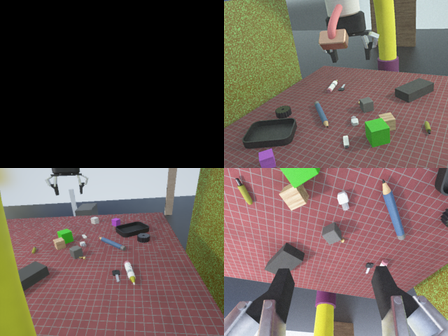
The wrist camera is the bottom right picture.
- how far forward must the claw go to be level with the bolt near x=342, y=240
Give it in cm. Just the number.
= 17.7
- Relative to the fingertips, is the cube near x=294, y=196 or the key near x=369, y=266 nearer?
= cube
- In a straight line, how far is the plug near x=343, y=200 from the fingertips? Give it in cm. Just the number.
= 17.1
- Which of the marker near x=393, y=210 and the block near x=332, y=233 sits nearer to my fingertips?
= block
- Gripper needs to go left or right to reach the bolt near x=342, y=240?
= right
